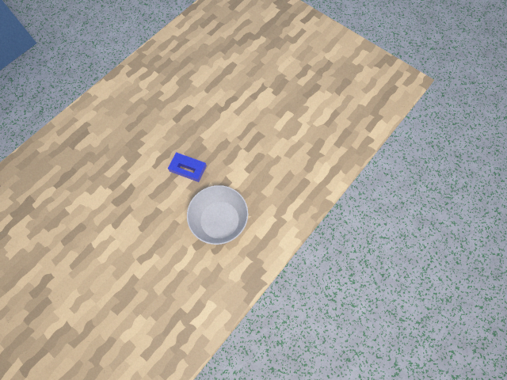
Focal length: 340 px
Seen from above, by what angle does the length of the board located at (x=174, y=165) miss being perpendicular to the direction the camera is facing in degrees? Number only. 21
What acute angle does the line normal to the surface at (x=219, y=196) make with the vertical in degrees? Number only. 64
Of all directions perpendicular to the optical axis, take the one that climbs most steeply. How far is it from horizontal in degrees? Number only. 20
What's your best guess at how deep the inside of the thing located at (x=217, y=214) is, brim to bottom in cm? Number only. 3.7
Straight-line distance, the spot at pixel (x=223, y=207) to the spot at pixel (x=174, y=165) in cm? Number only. 12.5
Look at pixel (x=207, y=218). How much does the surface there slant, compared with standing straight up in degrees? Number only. 90
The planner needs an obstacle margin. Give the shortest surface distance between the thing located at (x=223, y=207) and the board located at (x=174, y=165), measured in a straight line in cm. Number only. 4.2
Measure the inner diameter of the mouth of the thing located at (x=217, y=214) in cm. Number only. 10.1
